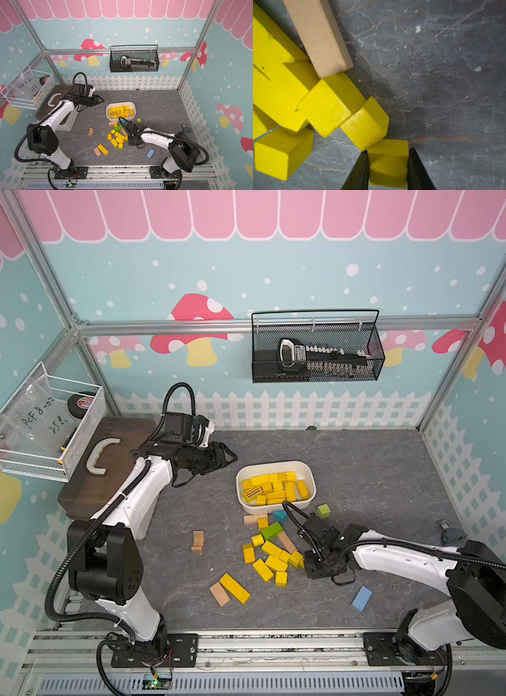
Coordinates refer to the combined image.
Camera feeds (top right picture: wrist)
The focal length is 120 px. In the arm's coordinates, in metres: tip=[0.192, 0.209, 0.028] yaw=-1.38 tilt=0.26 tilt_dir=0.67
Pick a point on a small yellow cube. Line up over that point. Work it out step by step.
Small yellow cube: at (388, 165)
Going straight down, the gripper lands at: (386, 159)
Error right in the picture: about 0.003 m
Error up in the picture: about 0.004 m
Picture right, in the arm's axes = (cos(yaw), sin(yaw)) = (cos(-1.38), sin(-1.38)) = (0.190, -0.982)
Picture up, in the arm's axes = (-sin(yaw), cos(yaw)) = (0.982, 0.190)
Move = error right * picture right + error up * picture up = 0.003 * (0.190, -0.982) + 0.004 * (0.982, 0.190) = (0.004, -0.002) m
New position = tip + move = (0.192, 0.209) + (0.004, -0.002) = (0.196, 0.207) m
Length of the move = sqrt(0.004^2 + (-0.002)^2) = 0.004 m
Lined up already (within 0.02 m)? 0.004 < 0.02, so yes
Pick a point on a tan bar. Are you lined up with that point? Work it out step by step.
Tan bar: at (317, 30)
Going straight down, the gripper lands at: (386, 159)
Error right in the picture: about -0.049 m
Error up in the picture: about 0.091 m
Picture right, in the arm's axes = (cos(yaw), sin(yaw)) = (cos(-1.38), sin(-1.38)) = (0.190, -0.982)
Picture up, in the arm's axes = (-sin(yaw), cos(yaw)) = (0.982, 0.190)
Move = error right * picture right + error up * picture up = -0.049 * (0.190, -0.982) + 0.091 * (0.982, 0.190) = (0.080, 0.065) m
New position = tip + move = (0.192, 0.209) + (0.080, 0.065) = (0.272, 0.274) m
Length of the move = sqrt(0.080^2 + 0.065^2) = 0.103 m
Lined up (within 0.02 m)? 0.103 >= 0.02, so no
